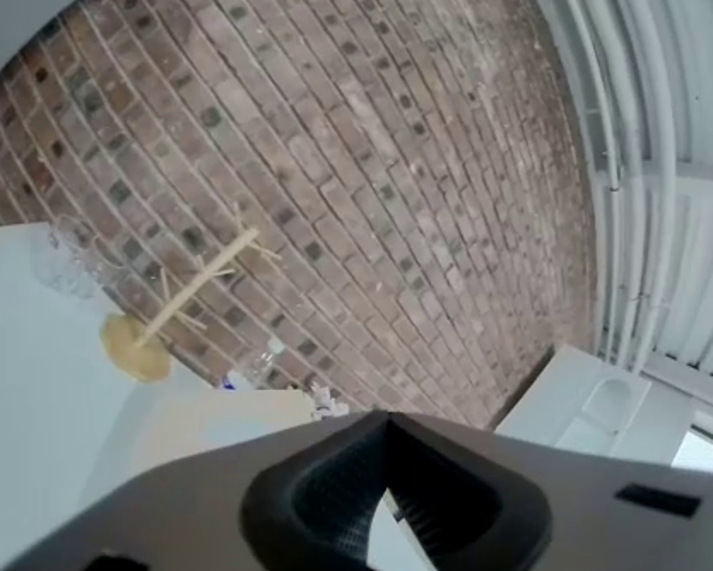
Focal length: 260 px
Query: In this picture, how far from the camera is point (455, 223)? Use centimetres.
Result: 74.8
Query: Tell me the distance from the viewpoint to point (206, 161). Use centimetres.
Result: 46.8
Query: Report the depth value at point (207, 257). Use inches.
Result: 20.5
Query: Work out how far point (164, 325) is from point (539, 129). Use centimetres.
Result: 138.2
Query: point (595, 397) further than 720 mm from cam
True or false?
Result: true
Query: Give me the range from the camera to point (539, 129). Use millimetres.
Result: 790
